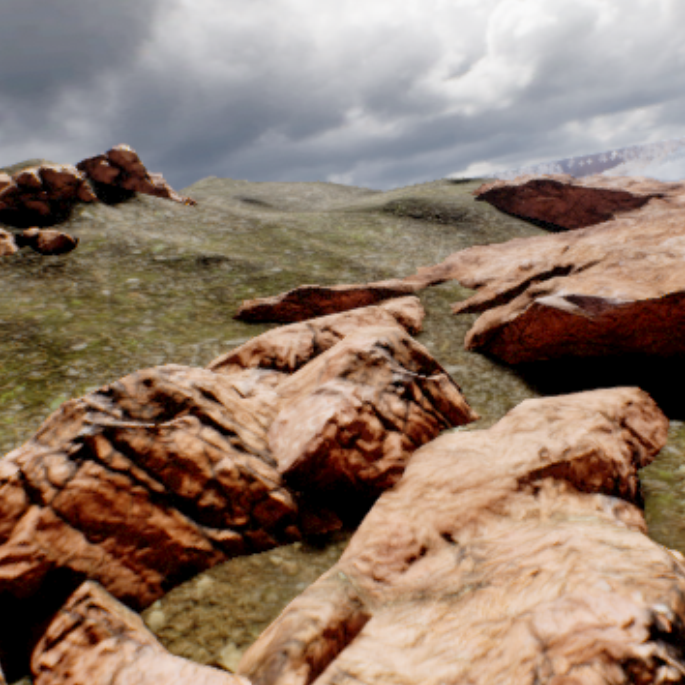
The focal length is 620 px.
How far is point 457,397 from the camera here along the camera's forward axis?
42.9 meters

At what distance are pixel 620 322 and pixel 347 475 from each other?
2627 centimetres

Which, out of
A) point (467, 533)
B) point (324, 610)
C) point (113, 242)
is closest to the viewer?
point (324, 610)

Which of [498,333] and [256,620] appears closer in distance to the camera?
[256,620]

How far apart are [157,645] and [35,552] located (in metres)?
6.84

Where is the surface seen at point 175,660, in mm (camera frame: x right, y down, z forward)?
(-6320, 12331, 26350)

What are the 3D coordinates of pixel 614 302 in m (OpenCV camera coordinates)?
(21.71, -3.18, 46.85)

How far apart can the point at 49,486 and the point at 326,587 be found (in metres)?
13.8

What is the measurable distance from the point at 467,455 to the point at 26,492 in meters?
22.1

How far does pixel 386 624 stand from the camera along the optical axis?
27.4 meters

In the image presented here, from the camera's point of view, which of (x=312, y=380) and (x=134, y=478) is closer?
(x=134, y=478)

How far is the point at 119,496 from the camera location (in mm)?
31697

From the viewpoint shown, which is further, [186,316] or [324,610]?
[186,316]

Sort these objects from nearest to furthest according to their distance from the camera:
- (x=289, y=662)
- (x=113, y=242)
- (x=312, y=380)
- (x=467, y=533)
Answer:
(x=289, y=662), (x=467, y=533), (x=312, y=380), (x=113, y=242)

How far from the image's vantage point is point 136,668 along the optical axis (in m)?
26.2

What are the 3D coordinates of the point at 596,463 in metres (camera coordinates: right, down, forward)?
(14.05, 6.57, 33.12)

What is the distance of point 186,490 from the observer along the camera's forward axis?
32.9 metres

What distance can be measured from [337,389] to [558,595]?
19559mm

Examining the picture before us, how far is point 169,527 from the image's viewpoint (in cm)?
3185

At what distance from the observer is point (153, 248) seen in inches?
2869

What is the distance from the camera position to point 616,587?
2184 cm

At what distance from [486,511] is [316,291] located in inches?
1282

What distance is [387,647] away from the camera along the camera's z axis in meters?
25.7
